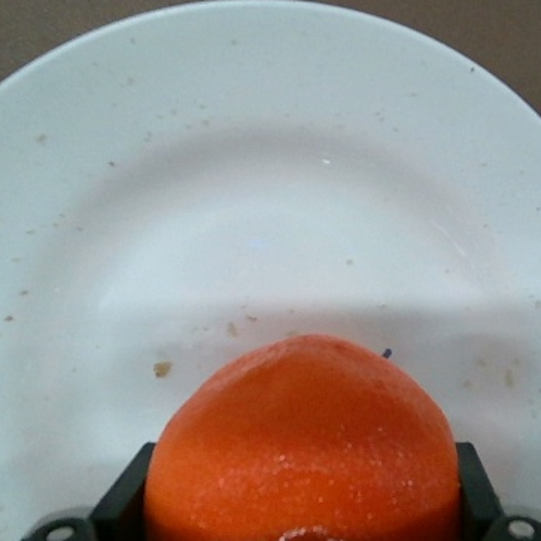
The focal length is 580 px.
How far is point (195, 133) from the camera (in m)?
0.169
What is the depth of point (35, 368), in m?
0.173
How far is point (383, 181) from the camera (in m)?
0.181
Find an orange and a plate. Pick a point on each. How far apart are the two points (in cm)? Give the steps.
Orange: at (304, 471), depth: about 11.6 cm
Plate: at (209, 181), depth: about 17.5 cm
Offset across the image: about 7.3 cm
Depth offset = 17.5 - 11.6 = 5.9 cm
Distance = sqrt(offset across the image^2 + depth offset^2) = sqrt(7.3^2 + 5.9^2) = 9.4 cm
